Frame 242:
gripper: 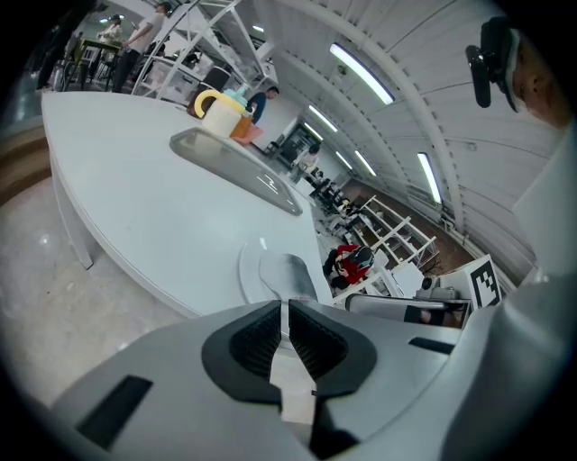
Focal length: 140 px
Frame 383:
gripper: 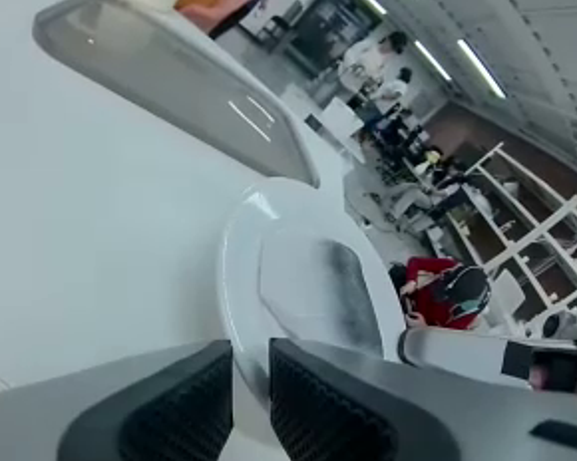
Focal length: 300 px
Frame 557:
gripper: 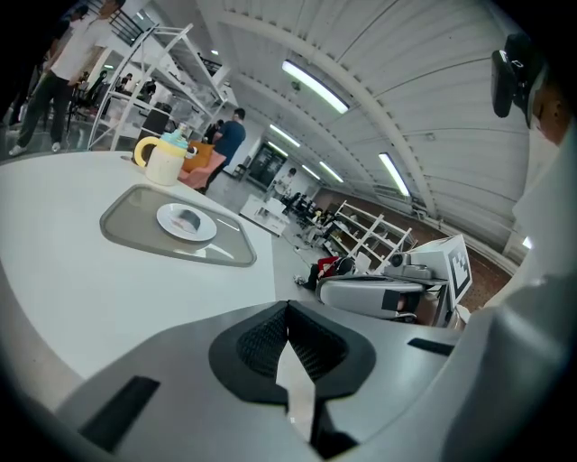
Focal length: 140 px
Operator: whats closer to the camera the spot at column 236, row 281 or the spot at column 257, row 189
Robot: spot at column 236, row 281
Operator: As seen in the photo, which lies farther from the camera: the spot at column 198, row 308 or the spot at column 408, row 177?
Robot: spot at column 408, row 177
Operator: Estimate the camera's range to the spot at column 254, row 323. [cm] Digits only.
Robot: 6.7
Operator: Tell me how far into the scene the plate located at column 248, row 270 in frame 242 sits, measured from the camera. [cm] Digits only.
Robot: 14.1
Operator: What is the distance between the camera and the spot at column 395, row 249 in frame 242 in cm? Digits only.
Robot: 316.5
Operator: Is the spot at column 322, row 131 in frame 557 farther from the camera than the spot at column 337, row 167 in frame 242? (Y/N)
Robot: N
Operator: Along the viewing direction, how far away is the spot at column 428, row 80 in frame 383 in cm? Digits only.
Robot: 463.8
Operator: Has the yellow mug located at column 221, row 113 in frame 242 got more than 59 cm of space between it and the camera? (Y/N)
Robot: N
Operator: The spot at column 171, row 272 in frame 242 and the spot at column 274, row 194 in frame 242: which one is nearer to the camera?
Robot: spot at column 171, row 272 in frame 242
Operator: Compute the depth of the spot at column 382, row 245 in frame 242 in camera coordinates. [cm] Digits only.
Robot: 329.6
